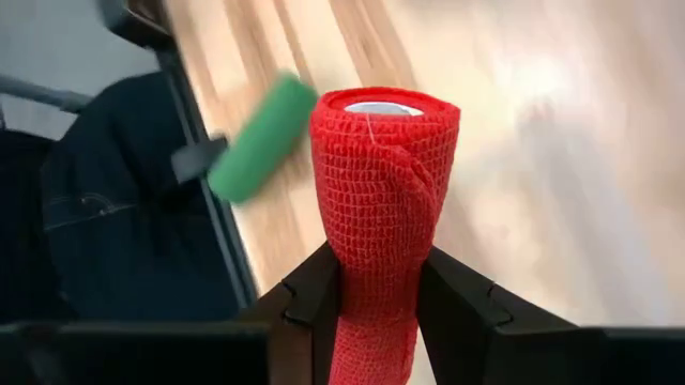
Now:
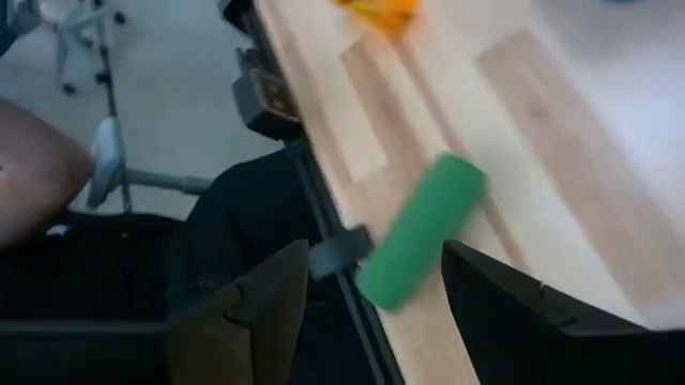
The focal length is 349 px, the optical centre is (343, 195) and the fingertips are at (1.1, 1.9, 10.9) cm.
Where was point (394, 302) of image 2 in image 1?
[244, 198]
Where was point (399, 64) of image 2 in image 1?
out of view
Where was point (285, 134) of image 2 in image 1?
[152, 43]
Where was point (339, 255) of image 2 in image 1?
[202, 160]
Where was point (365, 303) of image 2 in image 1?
[223, 205]
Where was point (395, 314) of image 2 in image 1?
[245, 210]
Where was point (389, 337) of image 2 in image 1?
[239, 230]
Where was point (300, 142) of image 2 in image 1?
[170, 55]
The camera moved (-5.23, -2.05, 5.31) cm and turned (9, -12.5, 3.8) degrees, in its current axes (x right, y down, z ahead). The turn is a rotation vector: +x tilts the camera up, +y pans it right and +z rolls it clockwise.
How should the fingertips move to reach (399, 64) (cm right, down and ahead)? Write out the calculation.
In image 1: out of view, so can't triangulate
Estimated depth: about 27.6 cm
Right of the camera = (x - centre x) * depth / focal length = (399 - 343) * 27.6 / 349 = 4.4 cm
Down from the camera = (y - centre y) * depth / focal length = (64 - 195) * 27.6 / 349 = -10.4 cm
From the fingertips = (right, down, depth) - fingertips = (4.4, -10.4, 27.6) - (1.1, 1.9, 10.9) = (3.3, -12.3, 16.7) cm
If I closed now, would that point be between the fingertips? no
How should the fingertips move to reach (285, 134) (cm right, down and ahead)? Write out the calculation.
In image 1: (152, 43)
Lens distortion: small
Without the rotation = (152, 43) rotated by (-9, 12.5, -3.8) degrees = (242, 123)
Parallax in x = 242 - 285 = -43 px
Pixels from centre = 242 - 343 = -101 px
Depth = (focal length * move right - pixels from centre * move ahead) / parallax = (349 * (-5.23) - (-101) * 5.31) / (-43) = (-1825.27 - (-536.31)) / (-43) = -1288.96 / (-43) = 30.0 cm
Right of the camera = (x - centre x) * depth / focal length = (285 - 343) * 30.0 / 349 = -5.0 cm
Down from the camera = (y - centre y) * depth / focal length = (134 - 195) * 30.0 / 349 = -5.2 cm
From the fingertips = (right, down, depth) - fingertips = (-5.0, -5.2, 30.0) - (1.1, 1.9, 10.9) = (-6.1, -7.1, 19.1) cm
If I closed now, would that point be between the fingertips? no
